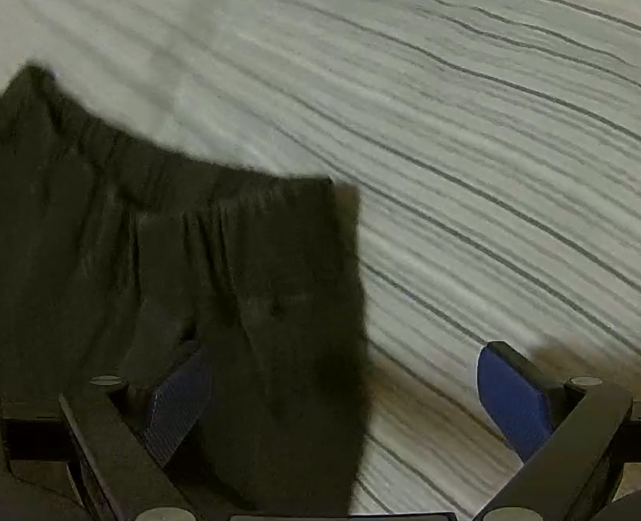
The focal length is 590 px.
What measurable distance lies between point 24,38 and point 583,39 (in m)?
0.46

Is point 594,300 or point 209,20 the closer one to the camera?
point 594,300

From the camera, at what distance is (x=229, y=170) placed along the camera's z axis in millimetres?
286

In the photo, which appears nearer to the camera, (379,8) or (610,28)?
(610,28)

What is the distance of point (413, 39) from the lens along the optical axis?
249mm

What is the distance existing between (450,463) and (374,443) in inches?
1.29

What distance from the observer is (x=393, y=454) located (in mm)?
223

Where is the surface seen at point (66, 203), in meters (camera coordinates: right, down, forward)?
(-0.160, -0.034, 0.347)

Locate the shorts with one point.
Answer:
(119,263)

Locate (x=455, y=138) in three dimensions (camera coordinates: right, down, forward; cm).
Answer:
(5.4, -4.8, 22.8)

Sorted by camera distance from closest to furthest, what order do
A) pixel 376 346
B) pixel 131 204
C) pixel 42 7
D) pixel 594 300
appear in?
1. pixel 594 300
2. pixel 376 346
3. pixel 131 204
4. pixel 42 7

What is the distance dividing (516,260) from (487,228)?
17 millimetres

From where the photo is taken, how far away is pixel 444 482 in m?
0.21

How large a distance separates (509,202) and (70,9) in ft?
1.28

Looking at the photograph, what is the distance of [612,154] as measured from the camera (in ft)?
0.63

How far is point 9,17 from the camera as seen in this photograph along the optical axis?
48.7 centimetres

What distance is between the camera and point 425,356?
22.2cm

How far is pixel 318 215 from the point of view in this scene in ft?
0.80
